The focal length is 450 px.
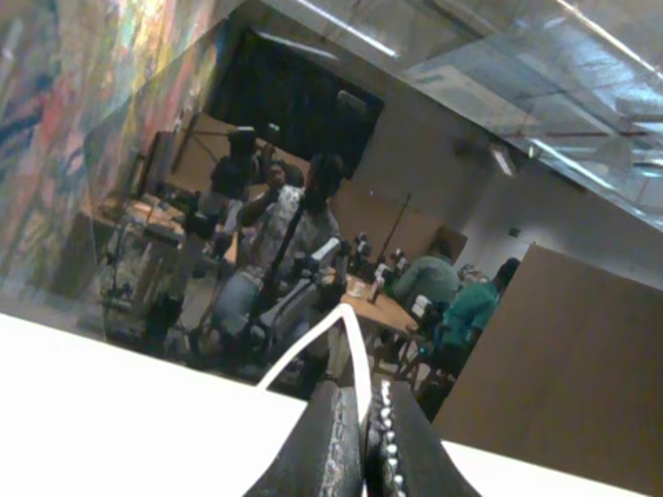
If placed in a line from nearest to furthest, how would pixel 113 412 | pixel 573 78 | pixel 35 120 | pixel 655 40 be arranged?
1. pixel 113 412
2. pixel 35 120
3. pixel 655 40
4. pixel 573 78

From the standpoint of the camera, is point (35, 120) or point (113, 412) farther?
point (35, 120)

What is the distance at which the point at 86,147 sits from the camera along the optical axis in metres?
1.746

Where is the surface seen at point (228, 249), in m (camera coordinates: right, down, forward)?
(-0.489, 0.003, 2.195)

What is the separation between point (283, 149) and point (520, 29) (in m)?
1.341

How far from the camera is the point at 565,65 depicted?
2.301m

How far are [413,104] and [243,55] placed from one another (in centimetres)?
88.1

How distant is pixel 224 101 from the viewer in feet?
7.285

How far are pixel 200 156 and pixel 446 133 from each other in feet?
4.104

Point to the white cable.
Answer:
[304, 340]

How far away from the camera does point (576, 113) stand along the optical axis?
94.45 inches

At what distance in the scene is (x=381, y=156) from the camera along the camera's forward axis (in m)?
2.326

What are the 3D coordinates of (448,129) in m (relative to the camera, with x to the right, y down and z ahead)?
(0.622, -0.635, 2.345)

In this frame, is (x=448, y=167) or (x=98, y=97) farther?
(x=448, y=167)

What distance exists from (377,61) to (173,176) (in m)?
1.171

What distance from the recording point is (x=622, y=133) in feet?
7.947

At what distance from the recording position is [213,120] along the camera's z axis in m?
2.165

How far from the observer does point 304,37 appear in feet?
7.327
